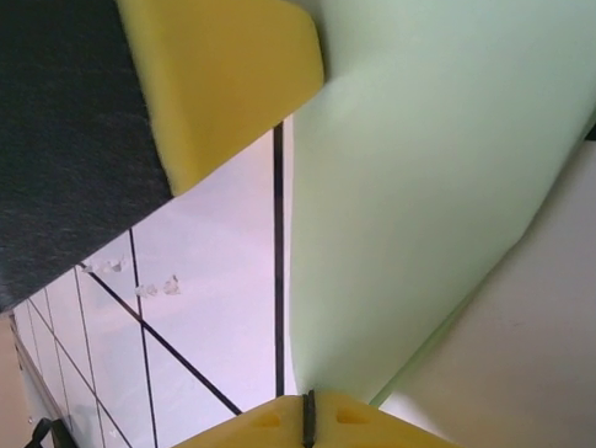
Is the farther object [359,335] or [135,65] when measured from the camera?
[359,335]

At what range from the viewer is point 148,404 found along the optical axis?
233 mm

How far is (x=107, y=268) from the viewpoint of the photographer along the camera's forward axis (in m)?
0.237

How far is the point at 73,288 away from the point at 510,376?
289mm

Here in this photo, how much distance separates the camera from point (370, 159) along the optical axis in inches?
3.60

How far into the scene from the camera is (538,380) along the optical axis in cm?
7.3

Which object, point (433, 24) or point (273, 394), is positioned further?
point (273, 394)

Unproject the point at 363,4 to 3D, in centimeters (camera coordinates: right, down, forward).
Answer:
(1.1, -3.8, 8.5)

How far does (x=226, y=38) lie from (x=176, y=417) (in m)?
0.175

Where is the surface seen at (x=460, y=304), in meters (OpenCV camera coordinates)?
(0.028, 0.014, 0.083)

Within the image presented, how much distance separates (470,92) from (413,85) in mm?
11

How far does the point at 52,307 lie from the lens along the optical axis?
1.223ft

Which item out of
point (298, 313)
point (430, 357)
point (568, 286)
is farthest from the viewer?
point (298, 313)

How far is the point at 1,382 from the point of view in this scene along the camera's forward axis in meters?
0.620

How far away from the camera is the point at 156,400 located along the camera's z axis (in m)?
0.220

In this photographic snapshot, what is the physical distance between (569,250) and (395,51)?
4.2cm

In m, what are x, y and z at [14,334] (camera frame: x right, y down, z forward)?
(-0.360, 0.140, 0.607)

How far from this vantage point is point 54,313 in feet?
1.210

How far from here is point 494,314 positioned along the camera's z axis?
0.077 m

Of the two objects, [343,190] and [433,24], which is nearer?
[433,24]

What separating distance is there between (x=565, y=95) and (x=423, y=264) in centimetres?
3.6

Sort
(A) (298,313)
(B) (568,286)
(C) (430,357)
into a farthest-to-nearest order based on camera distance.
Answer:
(A) (298,313), (C) (430,357), (B) (568,286)

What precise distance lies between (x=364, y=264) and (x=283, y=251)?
0.090 feet
